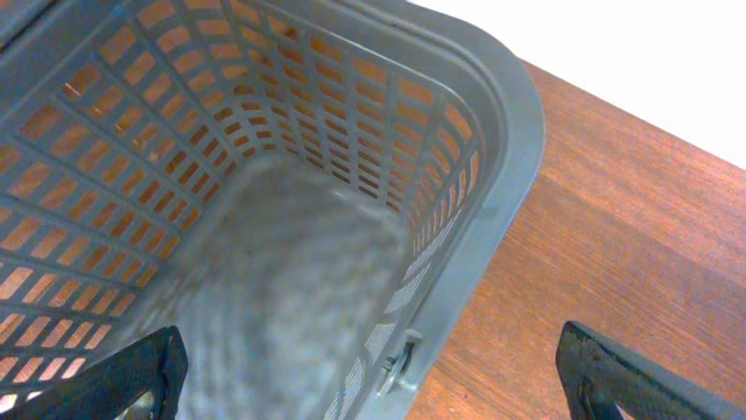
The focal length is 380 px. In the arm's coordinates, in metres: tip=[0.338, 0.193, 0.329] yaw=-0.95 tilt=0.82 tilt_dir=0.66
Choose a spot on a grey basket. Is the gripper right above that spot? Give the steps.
Grey basket: at (271, 153)
Where the gripper would land: (377, 349)
Error right in the image ≈ -0.139 m
Error up in the image ≈ 0.229 m
Image right, in the arm's axes = (cos(yaw), sin(yaw)) = (cos(-0.95), sin(-0.95)) = (0.582, -0.813)
Image up, in the arm's axes = (-sin(yaw), cos(yaw)) = (0.813, 0.582)
Move = error right × image right + error up × image up = -0.139 × (0.582, -0.813) + 0.229 × (0.813, 0.582) = (0.105, 0.246) m
Target = tip + move = (0.338, 0.193) + (0.105, 0.246) = (0.443, 0.439) m
Distance to move = √(0.105² + 0.246²) = 0.267 m
Lined up (within 0.02 m)? 0.267 ≥ 0.02, so no
